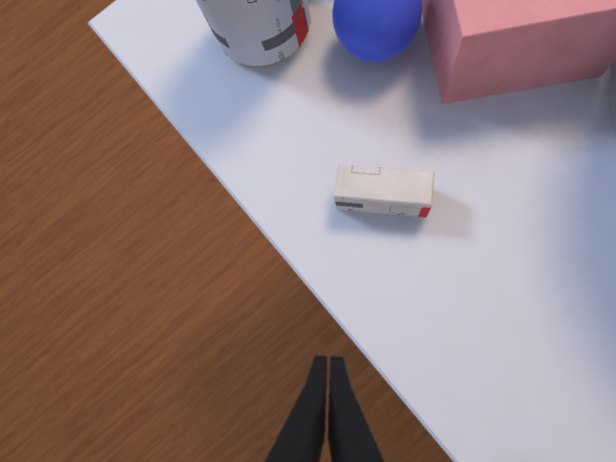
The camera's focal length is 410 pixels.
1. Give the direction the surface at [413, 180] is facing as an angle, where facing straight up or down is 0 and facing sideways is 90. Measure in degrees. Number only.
0
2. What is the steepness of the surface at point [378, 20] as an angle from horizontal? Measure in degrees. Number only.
50
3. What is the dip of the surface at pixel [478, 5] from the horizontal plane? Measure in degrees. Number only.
0
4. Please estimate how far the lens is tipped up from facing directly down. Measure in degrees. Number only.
16
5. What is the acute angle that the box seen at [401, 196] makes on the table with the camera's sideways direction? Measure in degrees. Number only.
8
